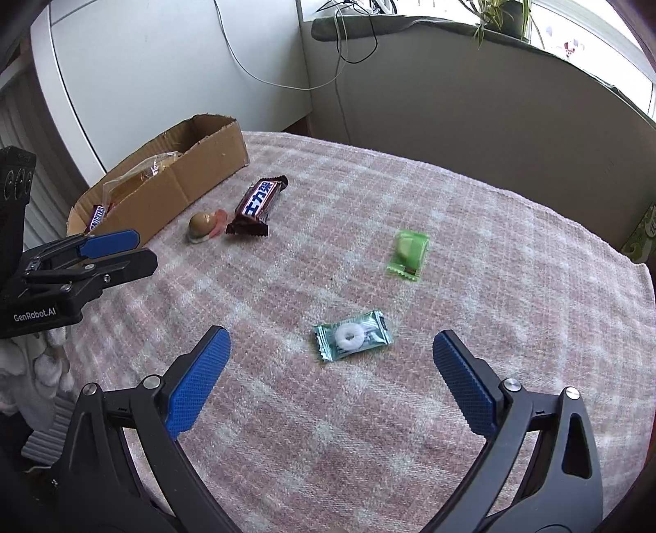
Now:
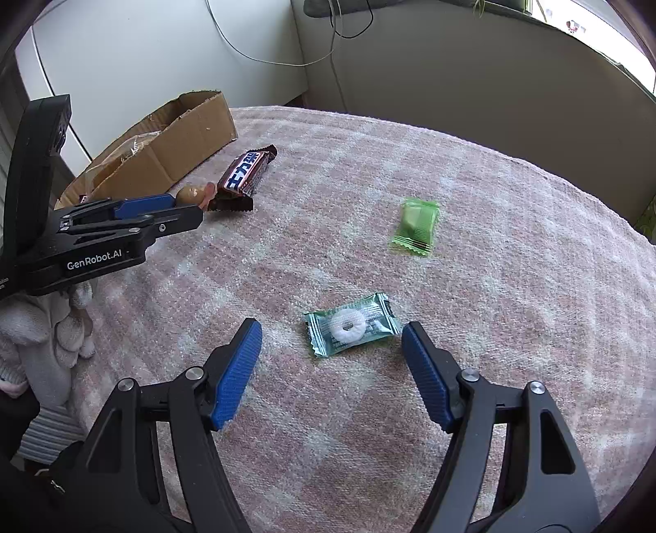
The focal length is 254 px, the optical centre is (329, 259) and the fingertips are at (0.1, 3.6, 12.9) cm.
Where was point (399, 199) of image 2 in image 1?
[394, 231]
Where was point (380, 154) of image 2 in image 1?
[379, 188]
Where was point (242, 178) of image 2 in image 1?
[258, 207]
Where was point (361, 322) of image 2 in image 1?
[360, 334]
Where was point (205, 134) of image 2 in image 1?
[221, 159]
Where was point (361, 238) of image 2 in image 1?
[361, 264]
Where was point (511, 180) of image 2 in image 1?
[496, 211]
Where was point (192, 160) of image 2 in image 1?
[208, 182]
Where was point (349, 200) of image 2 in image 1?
[352, 230]
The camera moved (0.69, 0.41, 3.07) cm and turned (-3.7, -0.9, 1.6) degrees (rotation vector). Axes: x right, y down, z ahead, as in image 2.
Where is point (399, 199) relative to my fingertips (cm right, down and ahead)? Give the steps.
Match in image 1: (394, 231)
Lens distortion: too large to triangulate
Estimated depth: about 17.4 cm
Right of the camera: about 5.0 cm
Down from the camera: about -4.3 cm
Offset = (right, down, depth) - fingertips = (5.0, -4.3, 17.4) - (0.1, 3.6, 12.9) = (4.9, -7.9, 4.5) cm
Would closing now pinch that exact spot? no
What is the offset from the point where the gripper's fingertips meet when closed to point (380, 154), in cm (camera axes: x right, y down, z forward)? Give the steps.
Match in image 1: (379, 188)
Lens distortion: too large to triangulate
Estimated depth: about 20.7 cm
Right of the camera: about 4.5 cm
Down from the camera: about -9.2 cm
Offset = (right, down, depth) - fingertips = (4.5, -9.2, 20.7) - (0.1, 3.6, 12.9) = (4.4, -12.8, 7.8) cm
Would closing now pinch that exact spot? no
